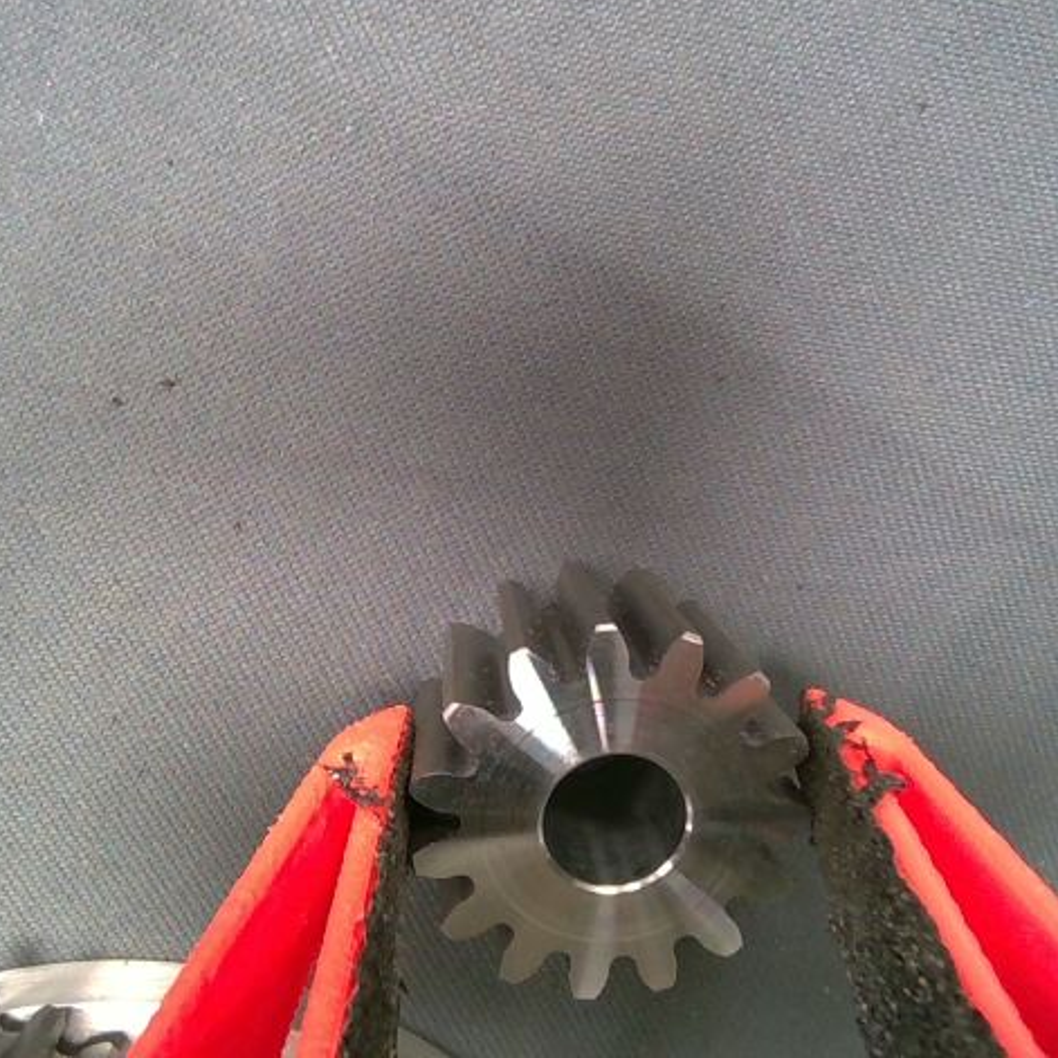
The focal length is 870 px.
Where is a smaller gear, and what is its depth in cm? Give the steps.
Pixel: (591, 818)
Edge pixels: (412, 780), (791, 780)
Span in the image = 791 - 412 = 379 px
True span ≈ 3.9 cm
Distance from the camera = focal length * true span / span in the image = 870 * 3.9 / 379 = 9.0 cm
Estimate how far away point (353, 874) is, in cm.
7.0
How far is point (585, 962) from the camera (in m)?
0.089
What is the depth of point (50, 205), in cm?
9.7
